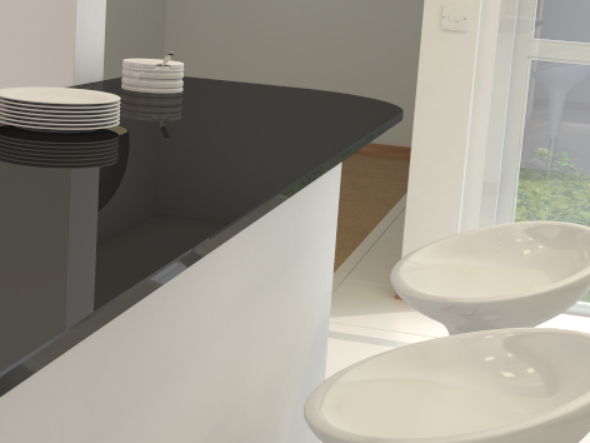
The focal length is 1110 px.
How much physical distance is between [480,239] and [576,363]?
2.79 ft

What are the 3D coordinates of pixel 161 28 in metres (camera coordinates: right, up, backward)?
(-1.17, 1.69, -9.67)

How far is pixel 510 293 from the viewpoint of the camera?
2258 millimetres

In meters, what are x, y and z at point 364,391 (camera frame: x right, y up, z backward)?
(0.10, -0.25, -1.67)

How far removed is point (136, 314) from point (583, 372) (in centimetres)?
68

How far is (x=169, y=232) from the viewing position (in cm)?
122

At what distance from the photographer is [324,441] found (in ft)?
4.91

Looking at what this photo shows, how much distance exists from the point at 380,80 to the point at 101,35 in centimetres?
688

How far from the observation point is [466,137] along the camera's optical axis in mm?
5061

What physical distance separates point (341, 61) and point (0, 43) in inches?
276

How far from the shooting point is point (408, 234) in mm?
5226

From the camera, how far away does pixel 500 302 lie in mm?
2064

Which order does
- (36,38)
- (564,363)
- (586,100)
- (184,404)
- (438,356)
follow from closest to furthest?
(184,404) → (564,363) → (438,356) → (36,38) → (586,100)

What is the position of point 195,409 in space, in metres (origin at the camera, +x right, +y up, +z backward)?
(-0.14, -0.27, -1.60)

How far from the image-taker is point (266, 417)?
2.02m

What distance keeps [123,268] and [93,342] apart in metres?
0.17

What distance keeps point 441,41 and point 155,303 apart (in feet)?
12.6

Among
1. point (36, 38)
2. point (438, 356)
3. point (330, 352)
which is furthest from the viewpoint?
point (330, 352)

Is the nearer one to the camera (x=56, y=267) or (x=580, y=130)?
(x=56, y=267)

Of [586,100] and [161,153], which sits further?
[586,100]

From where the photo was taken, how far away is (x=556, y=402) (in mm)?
1602

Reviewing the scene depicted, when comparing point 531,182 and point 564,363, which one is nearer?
point 564,363

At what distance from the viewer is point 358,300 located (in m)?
5.22
